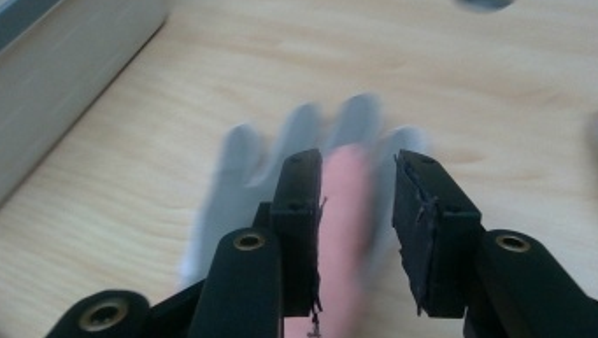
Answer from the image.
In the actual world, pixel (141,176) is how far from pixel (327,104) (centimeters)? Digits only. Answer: 13.3
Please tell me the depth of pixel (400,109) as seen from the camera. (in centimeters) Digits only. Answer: 25.2
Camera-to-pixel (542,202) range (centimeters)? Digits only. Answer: 20.3
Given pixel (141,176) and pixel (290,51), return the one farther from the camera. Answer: pixel (290,51)
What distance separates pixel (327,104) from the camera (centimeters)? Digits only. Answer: 26.4
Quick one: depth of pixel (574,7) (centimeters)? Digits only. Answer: 28.0
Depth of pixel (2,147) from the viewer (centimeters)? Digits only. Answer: 24.4
